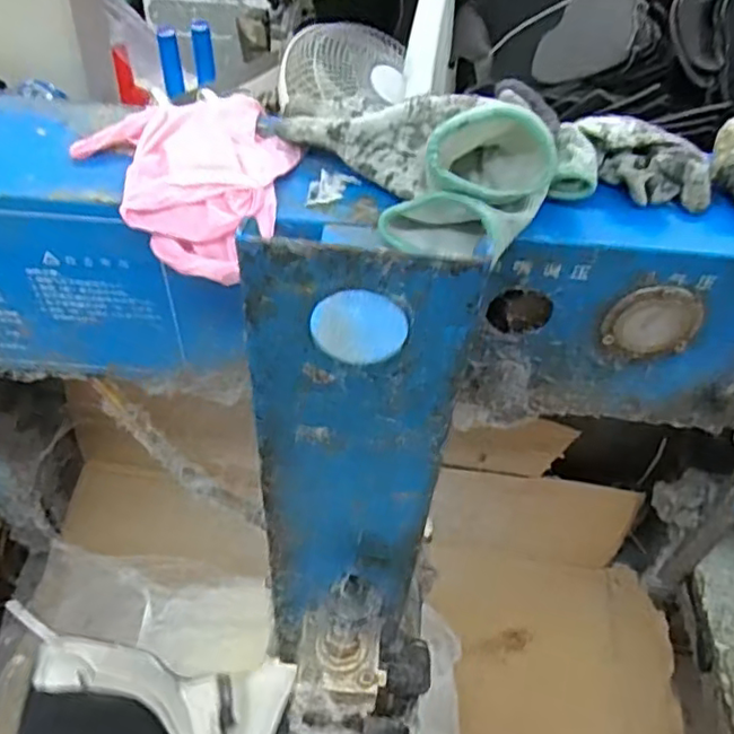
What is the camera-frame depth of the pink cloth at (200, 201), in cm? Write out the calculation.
Opposite edges: (102, 128), (239, 280)
Real span across the view ≈ 12.0 cm
Span in pixels = sqrt((239 - 102)^2 + (280 - 128)^2) = 205 px
Focal length ≈ 680 px
Distance = focal length * real span / span in pixels = 680 * 12.0 / 205 = 39.8 cm
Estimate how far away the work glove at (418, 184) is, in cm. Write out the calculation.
Opposite edges: (257, 131), (554, 178)
Real span across the view ≈ 17.0 cm
Span in pixels = sqrt((554 - 257)^2 + (178 - 131)^2) = 301 px
Distance = focal length * real span / span in pixels = 680 * 17.0 / 301 = 38.4 cm
